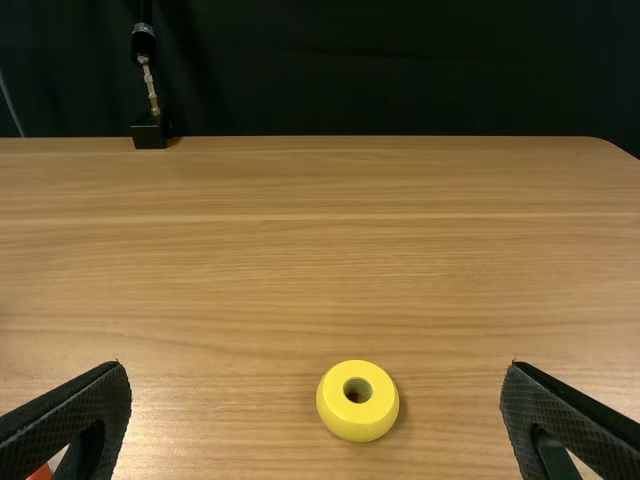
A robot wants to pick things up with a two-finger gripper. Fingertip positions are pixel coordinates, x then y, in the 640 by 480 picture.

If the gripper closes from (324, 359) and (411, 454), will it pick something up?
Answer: Yes

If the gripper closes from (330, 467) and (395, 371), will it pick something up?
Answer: Yes

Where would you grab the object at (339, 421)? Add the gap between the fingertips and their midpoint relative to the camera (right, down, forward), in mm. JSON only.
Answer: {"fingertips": [[299, 398], [415, 419]], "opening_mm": 71, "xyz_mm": [26, 102, 235]}

